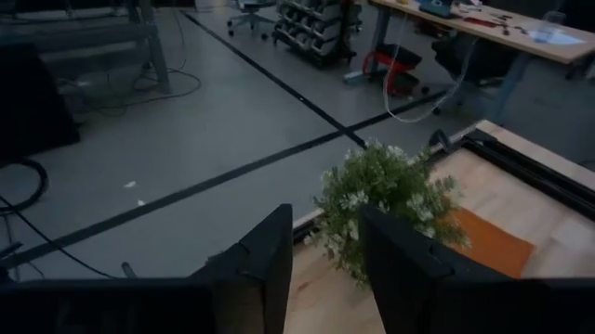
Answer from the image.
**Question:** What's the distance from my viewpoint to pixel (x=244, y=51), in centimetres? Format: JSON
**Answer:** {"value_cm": 347.1}

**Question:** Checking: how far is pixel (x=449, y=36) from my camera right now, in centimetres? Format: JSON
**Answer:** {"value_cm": 260.2}

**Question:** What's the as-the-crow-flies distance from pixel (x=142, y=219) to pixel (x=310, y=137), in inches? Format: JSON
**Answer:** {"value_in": 49.1}

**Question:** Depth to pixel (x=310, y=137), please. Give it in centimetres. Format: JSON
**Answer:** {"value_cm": 226.5}

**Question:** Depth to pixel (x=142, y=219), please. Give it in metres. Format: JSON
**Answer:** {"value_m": 1.588}

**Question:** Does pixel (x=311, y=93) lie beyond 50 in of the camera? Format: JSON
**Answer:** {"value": true}

